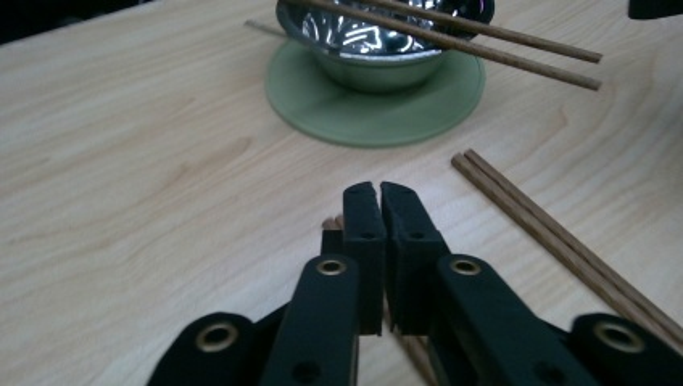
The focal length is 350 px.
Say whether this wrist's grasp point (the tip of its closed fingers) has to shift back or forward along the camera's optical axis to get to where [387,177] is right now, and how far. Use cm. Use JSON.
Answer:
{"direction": "forward", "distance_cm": 8.9}

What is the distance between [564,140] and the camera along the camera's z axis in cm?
21.3

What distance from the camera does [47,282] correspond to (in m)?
0.174

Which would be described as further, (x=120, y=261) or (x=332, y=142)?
(x=332, y=142)

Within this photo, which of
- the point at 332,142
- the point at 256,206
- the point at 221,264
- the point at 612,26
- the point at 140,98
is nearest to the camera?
the point at 221,264

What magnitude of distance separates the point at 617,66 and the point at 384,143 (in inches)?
7.46

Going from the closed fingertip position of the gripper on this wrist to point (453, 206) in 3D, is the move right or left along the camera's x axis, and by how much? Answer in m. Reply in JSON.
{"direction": "right", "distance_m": 0.051}

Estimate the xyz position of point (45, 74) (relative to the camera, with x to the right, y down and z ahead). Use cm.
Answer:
(-24.1, -9.7, 28.3)

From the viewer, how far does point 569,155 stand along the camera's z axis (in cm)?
20.6

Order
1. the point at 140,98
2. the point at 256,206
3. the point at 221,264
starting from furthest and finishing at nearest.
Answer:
1. the point at 140,98
2. the point at 256,206
3. the point at 221,264

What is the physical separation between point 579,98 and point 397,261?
0.239m

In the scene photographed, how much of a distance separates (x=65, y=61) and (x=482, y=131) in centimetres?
33.9

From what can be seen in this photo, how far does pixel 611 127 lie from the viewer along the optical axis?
21.8 centimetres

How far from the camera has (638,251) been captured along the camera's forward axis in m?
0.168

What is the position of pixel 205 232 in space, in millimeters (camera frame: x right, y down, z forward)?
(-73, 21, 187)

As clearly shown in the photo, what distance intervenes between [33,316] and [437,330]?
19.6cm

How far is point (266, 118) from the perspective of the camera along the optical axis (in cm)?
23.9

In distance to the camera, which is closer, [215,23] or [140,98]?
[140,98]

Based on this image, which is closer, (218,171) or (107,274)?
(107,274)

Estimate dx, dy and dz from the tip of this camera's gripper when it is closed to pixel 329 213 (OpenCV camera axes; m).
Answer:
(-0.016, 0.003, 0.077)

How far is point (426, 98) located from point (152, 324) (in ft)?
0.670

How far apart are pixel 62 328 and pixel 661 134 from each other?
1.126 feet

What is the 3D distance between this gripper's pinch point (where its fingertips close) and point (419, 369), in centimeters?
7.5

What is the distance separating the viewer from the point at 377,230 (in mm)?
65

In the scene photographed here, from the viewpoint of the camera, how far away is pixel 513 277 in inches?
6.43

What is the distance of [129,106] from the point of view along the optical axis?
0.254 meters

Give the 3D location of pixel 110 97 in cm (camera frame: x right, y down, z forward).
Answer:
(-17.5, -7.3, 26.2)
